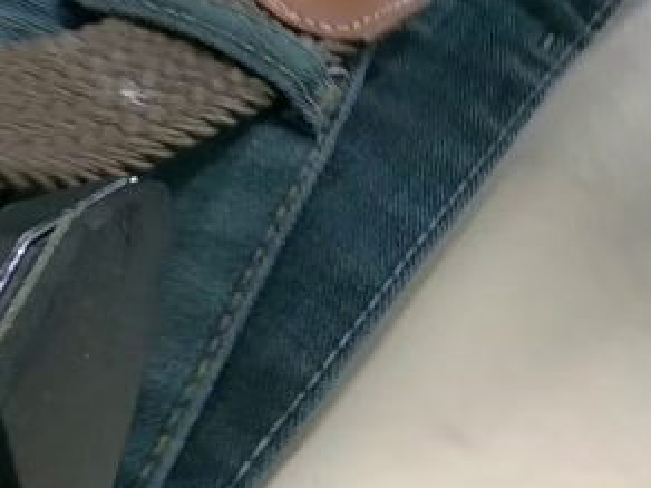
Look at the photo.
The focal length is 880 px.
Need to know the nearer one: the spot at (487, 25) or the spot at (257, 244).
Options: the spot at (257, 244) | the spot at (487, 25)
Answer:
the spot at (257, 244)
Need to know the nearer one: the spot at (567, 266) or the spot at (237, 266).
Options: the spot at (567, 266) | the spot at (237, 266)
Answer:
the spot at (237, 266)
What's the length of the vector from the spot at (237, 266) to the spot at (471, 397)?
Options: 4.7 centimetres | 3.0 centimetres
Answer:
4.7 centimetres
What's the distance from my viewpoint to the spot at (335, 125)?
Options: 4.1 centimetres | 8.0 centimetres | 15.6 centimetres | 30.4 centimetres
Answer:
15.6 centimetres
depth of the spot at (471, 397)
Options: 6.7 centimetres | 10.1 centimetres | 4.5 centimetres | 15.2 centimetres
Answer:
15.2 centimetres
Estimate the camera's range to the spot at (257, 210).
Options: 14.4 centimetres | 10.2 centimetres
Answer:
14.4 centimetres
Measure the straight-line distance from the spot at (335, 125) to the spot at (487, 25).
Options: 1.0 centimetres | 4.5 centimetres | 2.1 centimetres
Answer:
4.5 centimetres
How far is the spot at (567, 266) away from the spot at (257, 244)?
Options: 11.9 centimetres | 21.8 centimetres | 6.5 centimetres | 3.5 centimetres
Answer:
6.5 centimetres
